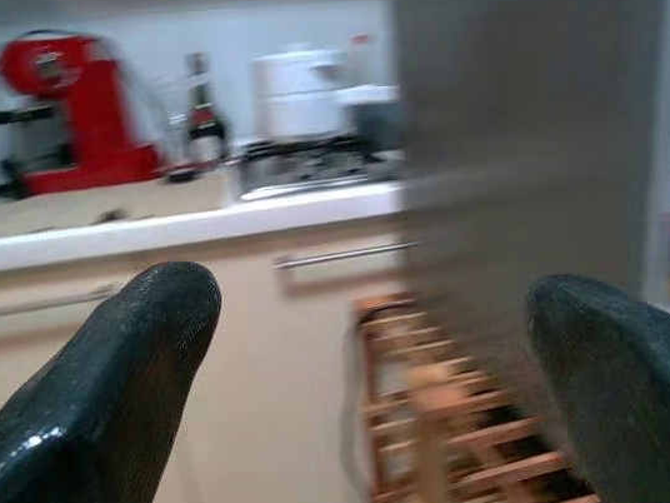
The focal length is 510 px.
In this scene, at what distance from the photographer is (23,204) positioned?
2.794 ft

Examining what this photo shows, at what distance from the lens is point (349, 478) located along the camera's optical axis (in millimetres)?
856

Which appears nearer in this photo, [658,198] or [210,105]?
[658,198]

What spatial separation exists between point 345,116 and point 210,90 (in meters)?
0.333

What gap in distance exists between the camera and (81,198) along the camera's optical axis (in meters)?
0.852

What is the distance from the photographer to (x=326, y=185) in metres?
0.773

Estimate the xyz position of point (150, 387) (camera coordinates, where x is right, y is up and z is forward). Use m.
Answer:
(-0.026, -0.019, 0.072)

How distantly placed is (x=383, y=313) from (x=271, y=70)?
0.520 meters

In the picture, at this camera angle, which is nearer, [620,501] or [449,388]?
[620,501]

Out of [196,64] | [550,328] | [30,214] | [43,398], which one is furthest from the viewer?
[196,64]

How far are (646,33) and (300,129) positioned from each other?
0.749 m

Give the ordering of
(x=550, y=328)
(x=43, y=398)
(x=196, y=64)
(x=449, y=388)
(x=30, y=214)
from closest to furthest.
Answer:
(x=43, y=398), (x=550, y=328), (x=449, y=388), (x=30, y=214), (x=196, y=64)

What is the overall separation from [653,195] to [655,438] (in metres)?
0.287

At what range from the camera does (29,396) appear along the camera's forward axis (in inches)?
2.40

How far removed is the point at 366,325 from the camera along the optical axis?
0.750m

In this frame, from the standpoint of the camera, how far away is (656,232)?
1.020 ft

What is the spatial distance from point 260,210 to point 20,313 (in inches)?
13.78

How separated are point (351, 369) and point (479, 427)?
12.44 inches

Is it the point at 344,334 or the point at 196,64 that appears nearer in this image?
the point at 344,334

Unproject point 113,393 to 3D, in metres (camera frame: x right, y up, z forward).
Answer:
(-0.027, -0.017, 0.062)

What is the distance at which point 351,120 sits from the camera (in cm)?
99.7

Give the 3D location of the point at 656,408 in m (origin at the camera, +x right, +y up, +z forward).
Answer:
(0.041, -0.020, 0.065)

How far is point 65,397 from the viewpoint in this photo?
0.060 meters
